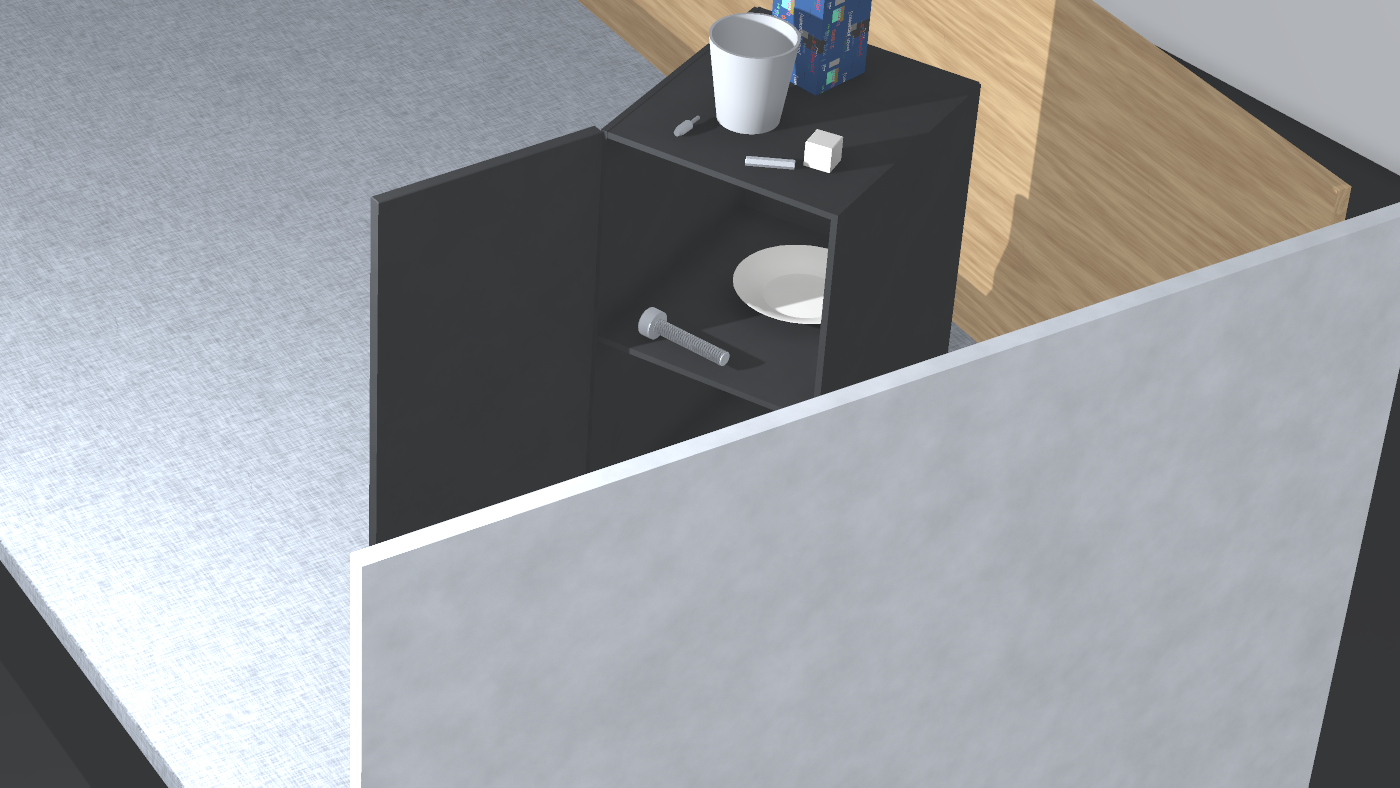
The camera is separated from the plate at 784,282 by 3.64 m.
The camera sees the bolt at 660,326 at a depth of 3.54 m.
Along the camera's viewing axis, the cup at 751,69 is 3.36 m out.
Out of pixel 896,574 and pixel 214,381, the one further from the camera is pixel 214,381.
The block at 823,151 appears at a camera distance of 3.36 m.
